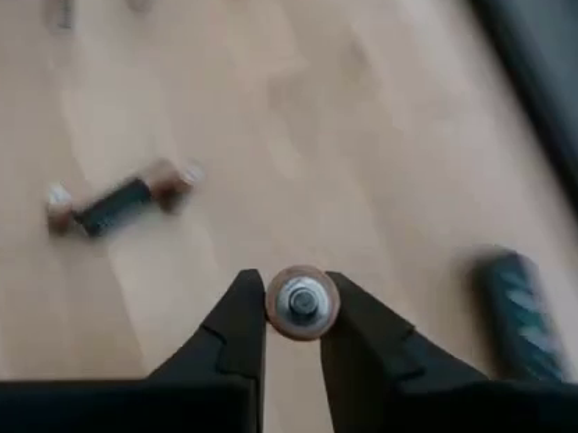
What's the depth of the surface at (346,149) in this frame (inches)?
9.9 inches
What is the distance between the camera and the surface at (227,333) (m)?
0.072 meters
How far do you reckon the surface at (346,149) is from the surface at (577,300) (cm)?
18.0 centimeters
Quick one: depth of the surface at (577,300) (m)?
0.297 meters
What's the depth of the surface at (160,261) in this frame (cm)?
19.2 centimeters
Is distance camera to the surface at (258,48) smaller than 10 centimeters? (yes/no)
no
